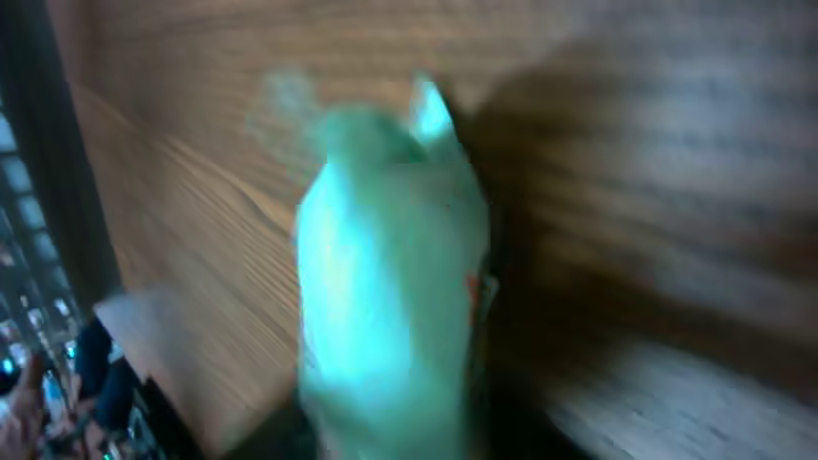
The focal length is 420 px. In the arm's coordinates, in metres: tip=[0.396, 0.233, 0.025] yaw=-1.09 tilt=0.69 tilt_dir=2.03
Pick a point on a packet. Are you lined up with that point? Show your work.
Packet: pixel (382, 294)
Spot straight below the gripper: (404, 380)
Gap right in the image ≈ 0.002 m
Gap up in the image ≈ 0.027 m
Image right, in the arm's axes = (cos(yaw), sin(yaw)) = (cos(-1.09), sin(-1.09)) = (0.462, -0.887)
Image up, in the arm's axes = (-sin(yaw), cos(yaw)) = (0.887, 0.462)
Move = gap right × image right + gap up × image up = 0.002 × (0.462, -0.887) + 0.027 × (0.887, 0.462) = (0.025, 0.011) m
New position = tip + move = (0.396, 0.233) + (0.025, 0.011) = (0.421, 0.244) m
Length of the move = √(0.025² + 0.011²) = 0.027 m
Lined up (within 0.02 m)? 0.027 ≥ 0.02, so no
